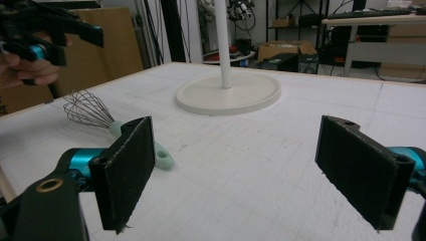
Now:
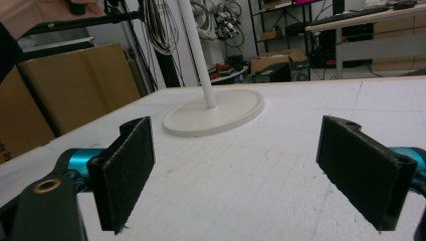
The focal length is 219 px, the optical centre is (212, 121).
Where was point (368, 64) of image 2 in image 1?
[375, 67]
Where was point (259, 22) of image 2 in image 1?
[274, 7]
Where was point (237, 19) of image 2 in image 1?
[251, 1]
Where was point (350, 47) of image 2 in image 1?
[362, 47]
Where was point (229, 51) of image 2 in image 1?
[238, 34]
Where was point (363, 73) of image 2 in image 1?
[369, 76]
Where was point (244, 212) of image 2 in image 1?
[264, 195]
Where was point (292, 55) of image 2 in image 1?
[302, 47]
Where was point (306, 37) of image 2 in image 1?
[319, 30]
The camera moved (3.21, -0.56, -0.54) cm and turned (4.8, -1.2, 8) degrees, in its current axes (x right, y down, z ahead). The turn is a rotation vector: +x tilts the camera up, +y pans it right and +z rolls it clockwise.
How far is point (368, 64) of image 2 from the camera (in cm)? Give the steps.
Same point in image 1: (375, 67)
Lens distortion: small
Without the rotation = (375, 67) rotated by (-4.8, 1.2, -8) degrees = (371, 63)
Shift in x = 371 - 368 = 3 px, too small to triangulate
Depth: about 240.8 cm
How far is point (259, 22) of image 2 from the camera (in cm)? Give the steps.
Same point in image 1: (274, 7)
Lens distortion: small
Without the rotation = (274, 7) rotated by (-4.8, 1.2, -8) degrees = (262, 21)
Shift in x = 262 - 259 = 3 px, too small to triangulate
Depth: about 325.9 cm
